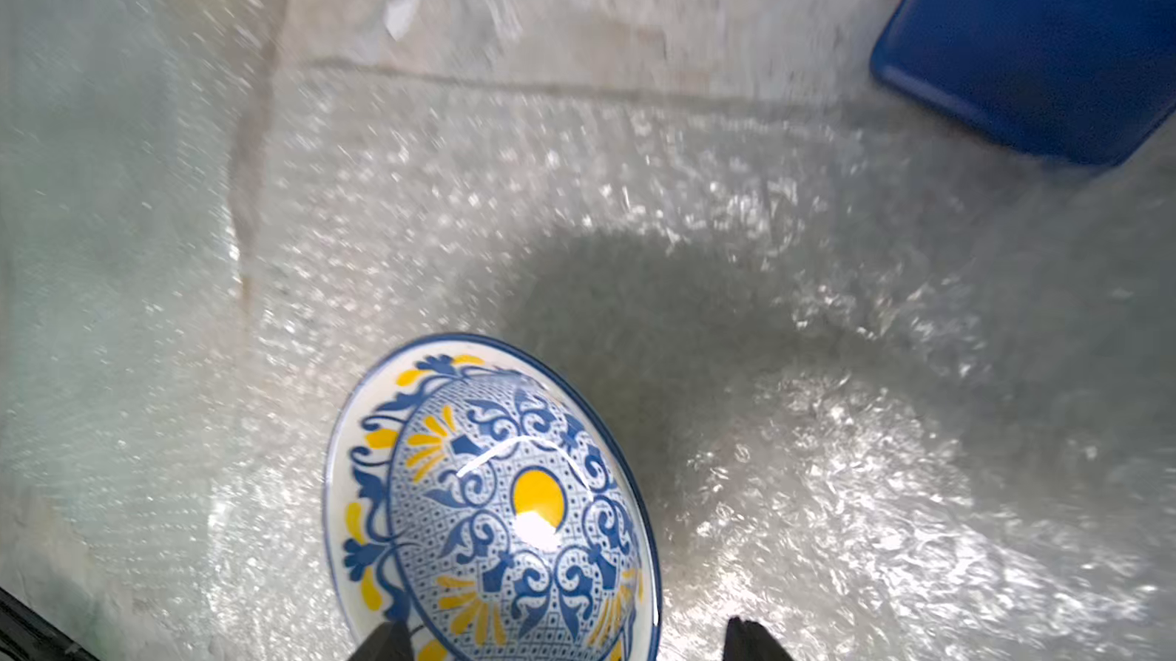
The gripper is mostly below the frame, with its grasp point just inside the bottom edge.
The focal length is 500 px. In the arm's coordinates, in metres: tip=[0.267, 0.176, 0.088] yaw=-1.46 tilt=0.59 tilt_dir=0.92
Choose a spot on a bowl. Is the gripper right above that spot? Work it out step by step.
Bowl: at (487, 534)
Spot straight below the gripper: (671, 502)
Offset right in the picture ≈ -0.062 m
Offset up in the picture ≈ -0.012 m
Picture right, in the arm's axes = (cos(yaw), sin(yaw)) = (cos(-1.46), sin(-1.46)) = (0.111, -0.994)
Picture up, in the arm's axes = (-sin(yaw), cos(yaw)) = (0.994, 0.111)
Move = offset right * picture right + offset up * picture up = -0.062 * (0.111, -0.994) + (-0.012) * (0.994, 0.111) = (-0.019, 0.060) m
Target = tip + move = (0.267, 0.176) + (-0.019, 0.060) = (0.248, 0.236) m
Distance to move = sqrt((-0.019)^2 + 0.060^2) = 0.063 m
Lined up (within 0.02 m)? 0.063 >= 0.02, so no
